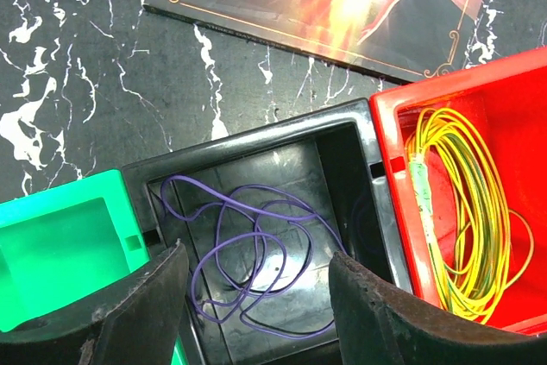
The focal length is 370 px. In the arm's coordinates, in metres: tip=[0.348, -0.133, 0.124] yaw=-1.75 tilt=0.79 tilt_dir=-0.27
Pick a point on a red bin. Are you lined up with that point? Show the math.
Red bin: at (532, 98)
Where the gripper would land, going straight down: (242, 222)
Gap right in the picture ~ 0.166 m
Gap up in the picture ~ 0.078 m
Picture right, in the arm's axes = (cos(yaw), sin(yaw)) = (cos(-1.75), sin(-1.75)) = (-0.178, -0.984)
Picture up, in the arm's axes = (-sin(yaw), cos(yaw)) = (0.984, -0.178)
Move = gap right * picture right + gap up * picture up = 0.166 * (-0.178, -0.984) + 0.078 * (0.984, -0.178) = (0.047, -0.177) m
Goal = tip + move = (0.348, -0.133) + (0.047, -0.177) = (0.395, -0.310) m
Distance to move = sqrt(0.047**2 + (-0.177)**2) = 0.183 m
Lined up (within 0.02 m)? 0.183 >= 0.02, so no
